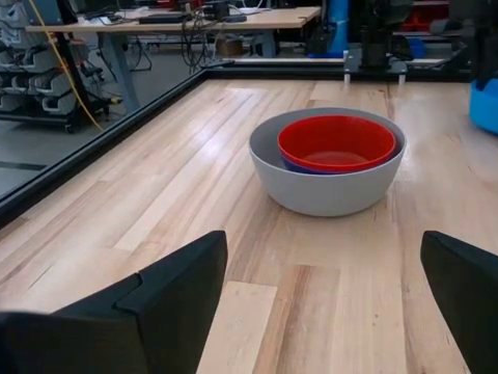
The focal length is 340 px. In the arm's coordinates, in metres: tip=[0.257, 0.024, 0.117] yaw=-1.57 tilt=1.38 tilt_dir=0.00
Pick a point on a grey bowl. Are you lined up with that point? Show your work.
Grey bowl: pixel (324, 182)
Where the gripper would land if lowered straight down: below the picture
Error right in the picture ≈ 0.011 m
Error up in the picture ≈ 0.168 m
Picture right, in the arm's axes = (cos(yaw), sin(yaw)) = (cos(-1.57), sin(-1.57)) = (0.001, -1.000)
Picture up, in the arm's axes = (-sin(yaw), cos(yaw)) = (1.000, 0.001)
Move = error right × picture right + error up × picture up = 0.011 × (0.001, -1.000) + 0.168 × (1.000, 0.001) = (0.168, -0.011) m
New position = tip + move = (0.257, 0.024) + (0.168, -0.011) = (0.425, 0.013) m
Length of the move = √(0.168² + (-0.011)²) = 0.168 m
Lined up (within 0.02 m)? 0.168 ≥ 0.02, so no
